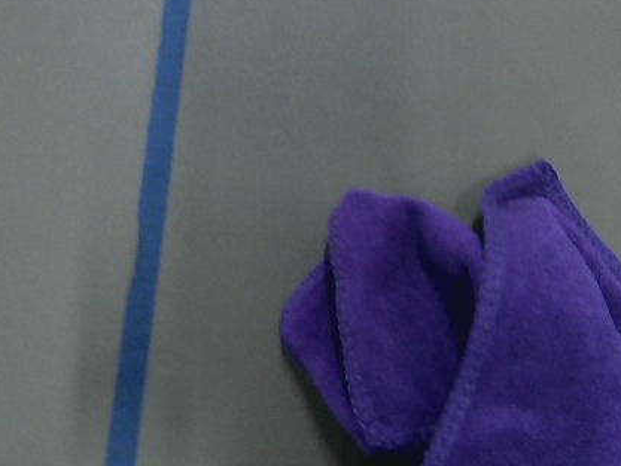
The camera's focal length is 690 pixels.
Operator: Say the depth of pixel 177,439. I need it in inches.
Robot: approximately 9.1 inches
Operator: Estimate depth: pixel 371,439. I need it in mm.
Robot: approximately 208 millimetres
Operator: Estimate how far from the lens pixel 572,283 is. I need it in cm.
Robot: approximately 20.9 centimetres
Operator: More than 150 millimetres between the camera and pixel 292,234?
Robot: yes
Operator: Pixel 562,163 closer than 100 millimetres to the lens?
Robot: no
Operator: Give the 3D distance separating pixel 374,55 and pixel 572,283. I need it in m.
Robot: approximately 0.112 metres
